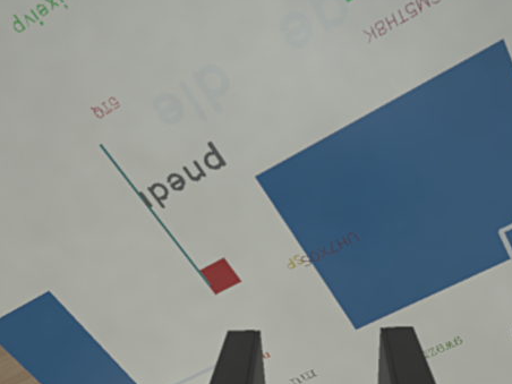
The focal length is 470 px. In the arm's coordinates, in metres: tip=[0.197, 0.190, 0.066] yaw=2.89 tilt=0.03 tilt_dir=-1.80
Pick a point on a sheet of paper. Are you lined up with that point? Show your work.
Sheet of paper: pixel (322, 175)
Spot straight below the gripper: (319, 286)
Offset right in the picture: about 0.001 m
Offset up in the picture: about 0.036 m
Picture right, in the arm's axes = (cos(yaw), sin(yaw)) = (cos(2.89), sin(2.89)) = (-0.969, 0.249)
Picture up, in the arm's axes = (-sin(yaw), cos(yaw)) = (-0.249, -0.969)
Move = offset right * picture right + offset up * picture up = 0.001 * (-0.969, 0.249) + 0.036 * (-0.249, -0.969) = (-0.010, -0.035) m
Goal = tip + move = (0.197, 0.190) + (-0.010, -0.035) = (0.187, 0.155) m
Distance to move = sqrt((-0.010)^2 + (-0.035)^2) = 0.036 m
Lined up (within 0.02 m)? 0.036 >= 0.02, so no
